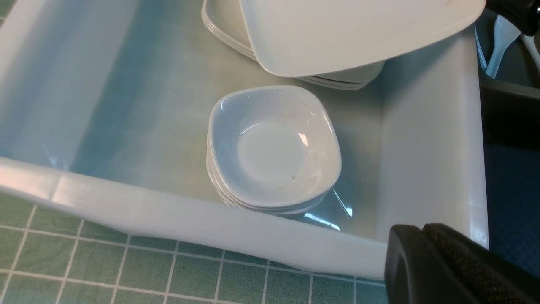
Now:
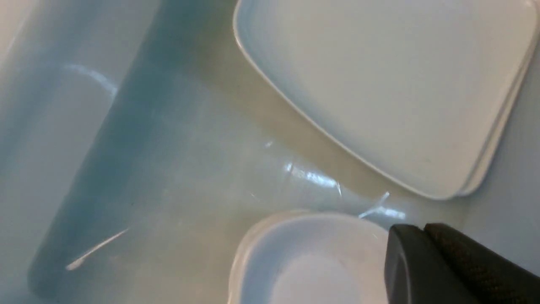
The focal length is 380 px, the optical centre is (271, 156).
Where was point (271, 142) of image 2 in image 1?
[226, 76]
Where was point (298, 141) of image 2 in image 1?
[246, 74]
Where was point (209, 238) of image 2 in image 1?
[191, 142]
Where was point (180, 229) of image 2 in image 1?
[168, 139]
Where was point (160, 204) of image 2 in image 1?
[151, 124]
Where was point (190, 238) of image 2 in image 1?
[176, 143]
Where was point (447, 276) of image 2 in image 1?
on the gripper
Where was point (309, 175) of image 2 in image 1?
hidden
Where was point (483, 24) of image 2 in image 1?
out of view
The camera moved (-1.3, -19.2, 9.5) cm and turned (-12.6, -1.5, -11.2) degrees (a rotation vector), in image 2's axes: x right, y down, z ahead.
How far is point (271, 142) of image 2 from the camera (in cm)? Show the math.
Same point in image 1: (226, 76)
Lens distortion: small
Without the rotation = (226, 76) rotated by (12.6, 1.5, 11.2) degrees = (259, -23)
Shift in y = -23 - 142 = -165 px
Pixels from centre = -23 - 156 = -179 px
Depth = (focal length * move down - pixels from centre * move ahead) / shift = (380 * (-19.2) - (-179) * 9.5) / (-165) = (-7296 - (-1700.5)) / (-165) = -5595.5 / (-165) = 33.9 cm
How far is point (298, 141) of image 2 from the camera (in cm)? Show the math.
Same point in image 1: (246, 74)
Lens distortion: small
Without the rotation = (246, 74) rotated by (12.6, 1.5, 11.2) degrees = (281, -21)
Shift in y = -21 - 141 = -162 px
Pixels from centre = -21 - 156 = -177 px
Depth = (focal length * move down - pixels from centre * move ahead) / shift = (380 * (-19.2) - (-177) * 9.5) / (-162) = (-7296 - (-1681.5)) / (-162) = -5614.5 / (-162) = 34.7 cm
